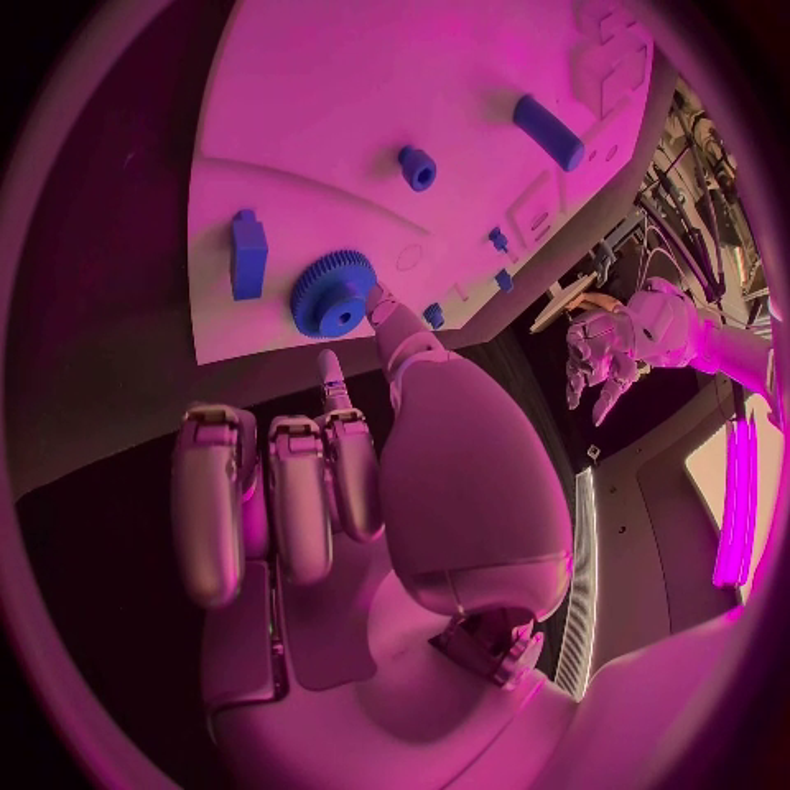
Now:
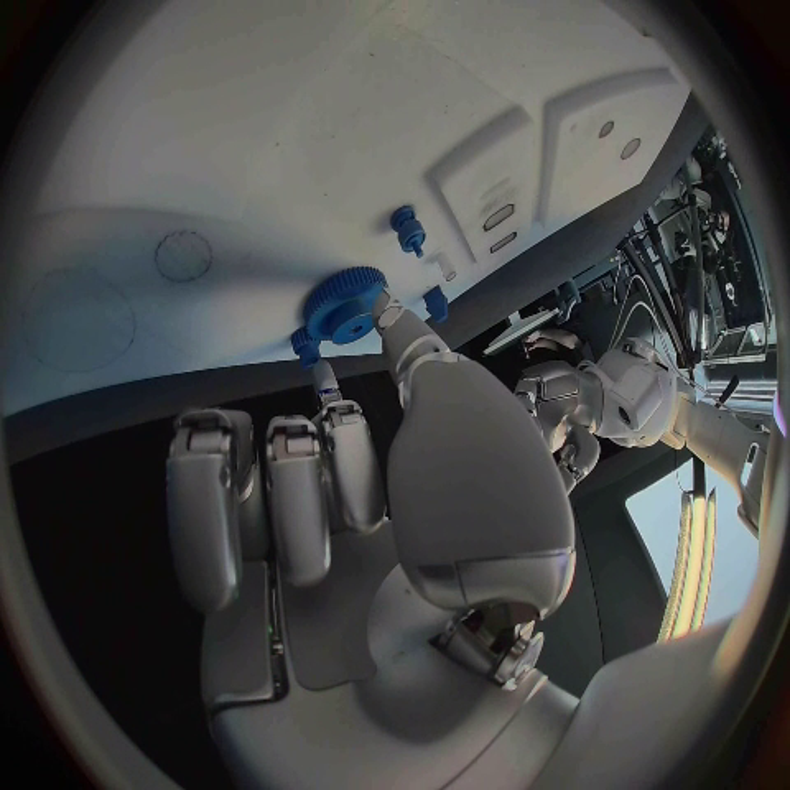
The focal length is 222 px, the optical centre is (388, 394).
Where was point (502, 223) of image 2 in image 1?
[542, 223]
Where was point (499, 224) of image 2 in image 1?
[540, 224]
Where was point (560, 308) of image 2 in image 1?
[598, 271]
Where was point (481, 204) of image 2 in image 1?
[530, 219]
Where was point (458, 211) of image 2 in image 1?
[520, 224]
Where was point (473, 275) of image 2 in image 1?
[525, 257]
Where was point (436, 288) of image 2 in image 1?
[503, 270]
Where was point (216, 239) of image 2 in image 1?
[424, 247]
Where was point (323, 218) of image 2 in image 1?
[464, 238]
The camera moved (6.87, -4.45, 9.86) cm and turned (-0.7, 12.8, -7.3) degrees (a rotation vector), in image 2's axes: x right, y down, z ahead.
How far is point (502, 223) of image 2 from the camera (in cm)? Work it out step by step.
Same point in image 1: (542, 223)
Lens distortion: too large to triangulate
Depth ≈ 12.1 cm
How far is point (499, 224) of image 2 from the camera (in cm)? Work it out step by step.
Same point in image 1: (540, 224)
Lens distortion: too large to triangulate
Depth ≈ 12.2 cm
